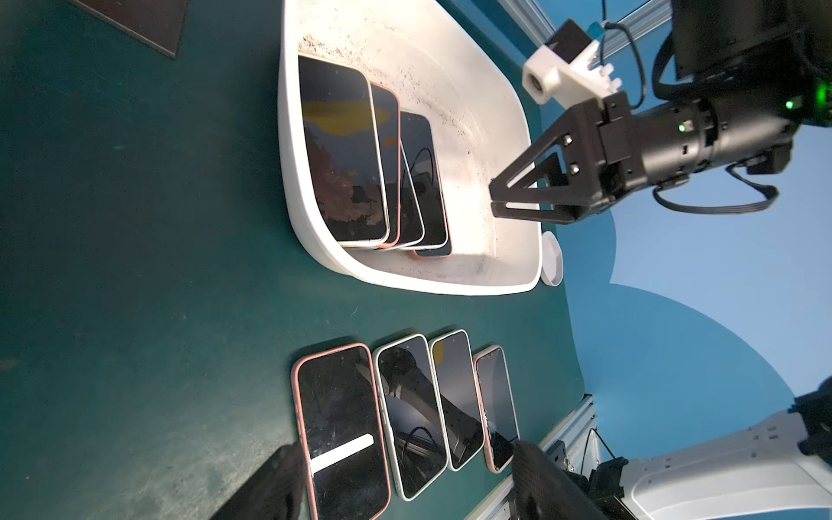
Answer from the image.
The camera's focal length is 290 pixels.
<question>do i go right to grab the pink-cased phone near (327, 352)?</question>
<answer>No.</answer>
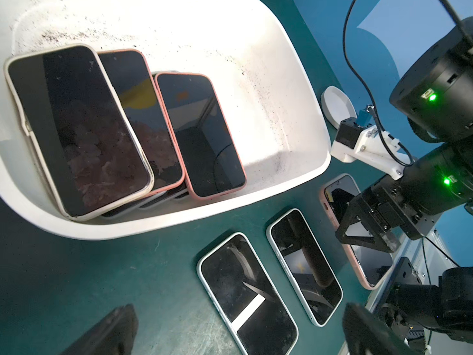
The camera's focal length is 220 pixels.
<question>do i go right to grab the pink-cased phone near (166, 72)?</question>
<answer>No.</answer>
